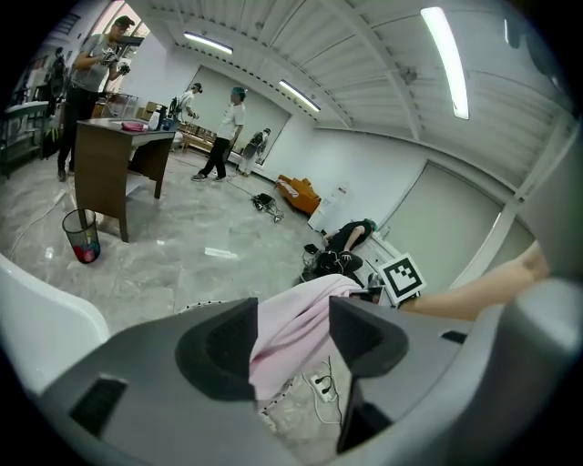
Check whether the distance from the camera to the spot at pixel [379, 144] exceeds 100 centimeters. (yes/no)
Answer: yes
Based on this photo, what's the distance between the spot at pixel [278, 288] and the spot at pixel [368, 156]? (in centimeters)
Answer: ~326.1 centimeters
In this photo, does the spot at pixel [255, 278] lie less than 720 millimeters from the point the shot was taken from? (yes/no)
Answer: no
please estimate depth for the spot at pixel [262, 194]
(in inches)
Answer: ~106.5 inches
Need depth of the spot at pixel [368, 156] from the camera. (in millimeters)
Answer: ~2647 millimeters
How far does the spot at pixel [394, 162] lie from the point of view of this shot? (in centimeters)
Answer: ~217.0 centimeters
